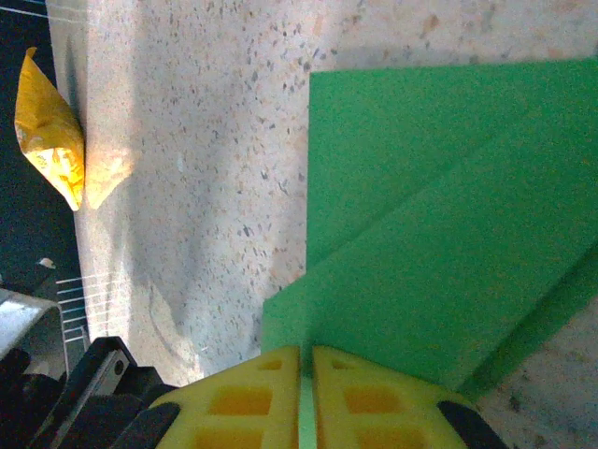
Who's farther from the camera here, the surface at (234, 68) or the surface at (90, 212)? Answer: The surface at (90, 212)
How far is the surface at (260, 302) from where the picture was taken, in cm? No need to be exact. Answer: Around 15cm
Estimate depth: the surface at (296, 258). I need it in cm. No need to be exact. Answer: Around 12cm
